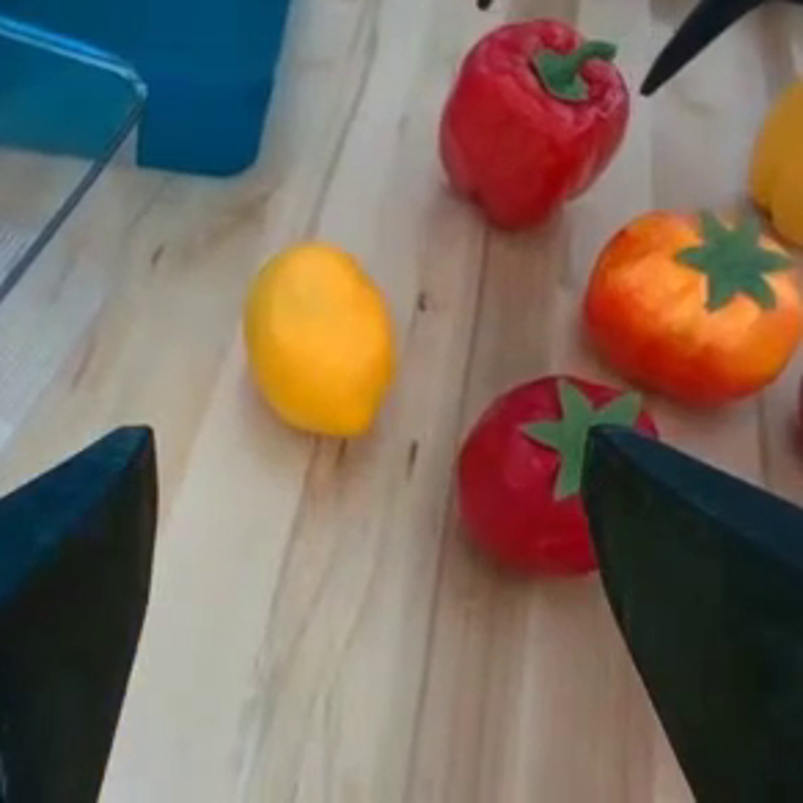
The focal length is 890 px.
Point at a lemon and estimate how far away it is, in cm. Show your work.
Position in the image: (317, 336)
Endpoints: (319, 243), (319, 435)
Apparent size = 435 - 243 = 192 px
True size ~ 7.2 cm
Distance from the camera = focal length * true size / apparent size = 890 * 7.2 / 192 = 33.4 cm
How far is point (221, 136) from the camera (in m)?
0.403
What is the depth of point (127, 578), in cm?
9.2
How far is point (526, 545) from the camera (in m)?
0.286
